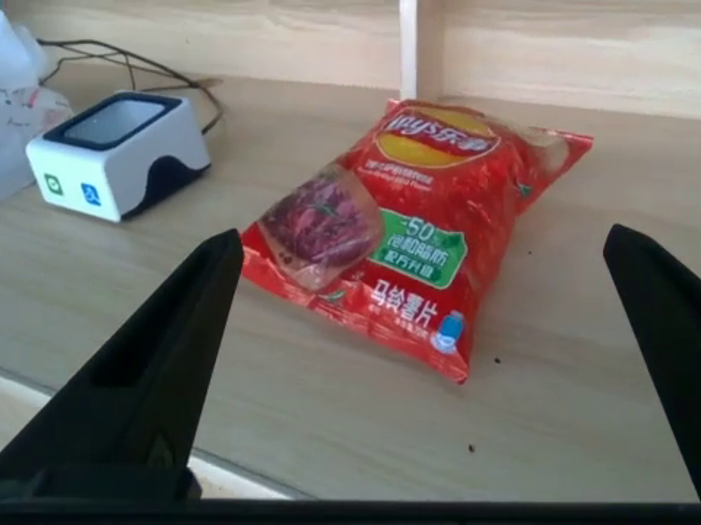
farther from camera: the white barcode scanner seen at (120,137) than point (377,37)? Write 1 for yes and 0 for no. 0
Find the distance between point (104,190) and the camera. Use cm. 39.4 cm
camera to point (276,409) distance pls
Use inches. 9.8 in
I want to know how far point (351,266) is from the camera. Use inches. 10.7 in
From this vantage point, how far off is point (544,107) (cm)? 50.5 cm
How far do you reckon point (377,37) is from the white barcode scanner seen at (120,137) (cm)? 31.3 cm
